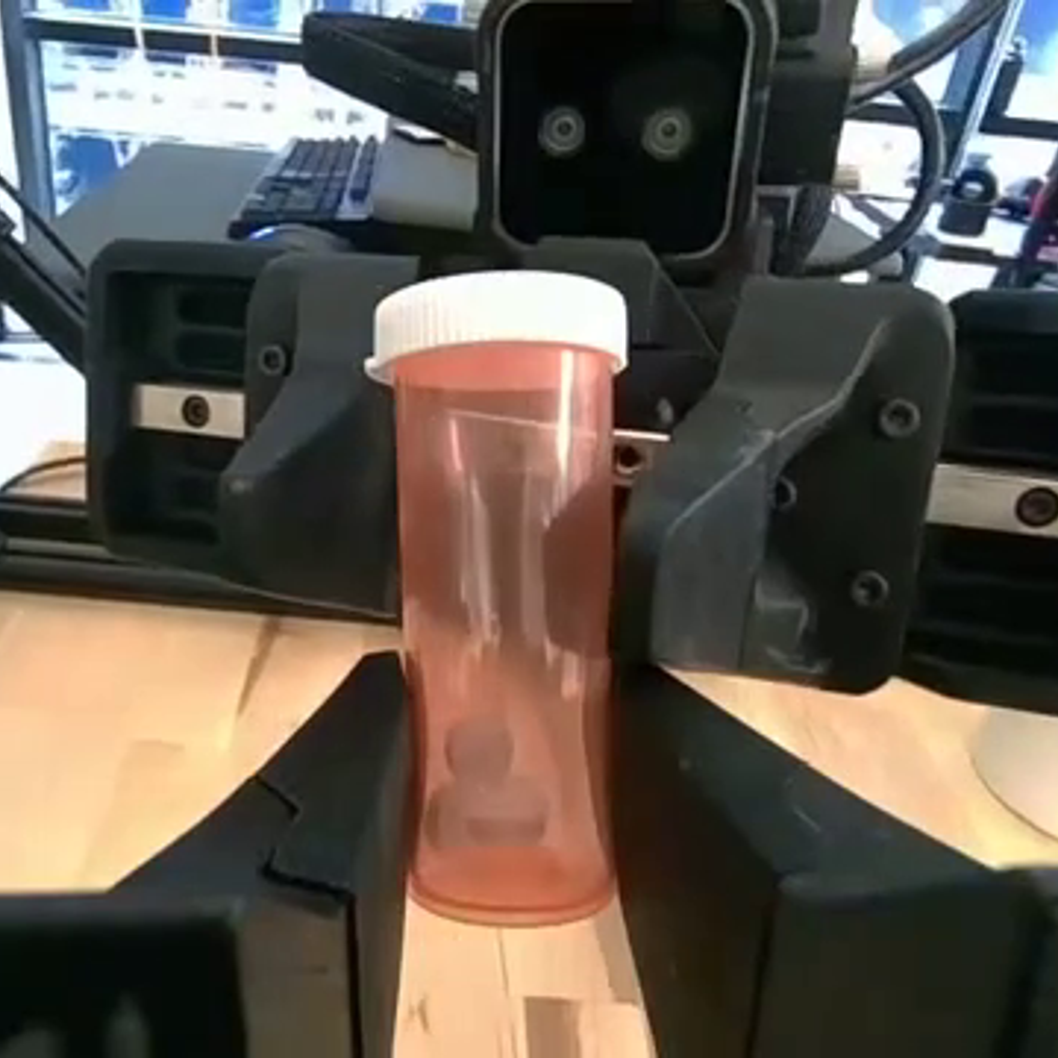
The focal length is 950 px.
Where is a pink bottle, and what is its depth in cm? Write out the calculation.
Position in the image: (506, 601)
Endpoints: (498, 271), (498, 924)
Apparent size = 924 - 271 = 653 px
Actual size ≈ 6.3 cm
Distance = focal length × actual size / apparent size = 950 × 6.3 / 653 = 9.2 cm
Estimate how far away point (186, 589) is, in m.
0.531
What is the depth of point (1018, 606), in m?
0.148
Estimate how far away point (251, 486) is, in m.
0.113
